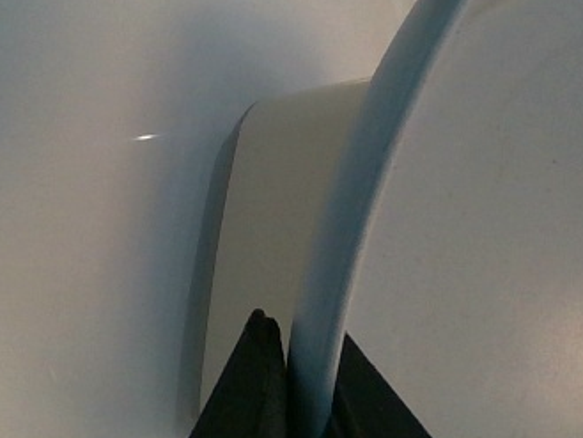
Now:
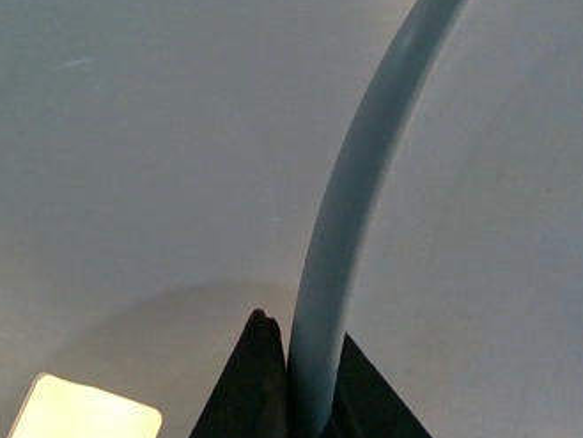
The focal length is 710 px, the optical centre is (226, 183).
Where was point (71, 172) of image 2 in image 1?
out of view
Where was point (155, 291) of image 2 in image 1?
out of view
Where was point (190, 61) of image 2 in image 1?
out of view
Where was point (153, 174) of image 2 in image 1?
out of view
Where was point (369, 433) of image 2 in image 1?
on the gripper
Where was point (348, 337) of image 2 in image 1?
on the gripper
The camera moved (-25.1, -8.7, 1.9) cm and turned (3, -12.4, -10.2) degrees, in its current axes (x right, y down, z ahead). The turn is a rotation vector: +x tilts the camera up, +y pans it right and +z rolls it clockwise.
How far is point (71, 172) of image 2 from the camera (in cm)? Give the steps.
Same point in image 1: out of view, so can't triangulate
Estimated depth ≈ 24.5 cm
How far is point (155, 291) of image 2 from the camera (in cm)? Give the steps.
Same point in image 1: out of view, so can't triangulate
Estimated depth ≈ 25.7 cm
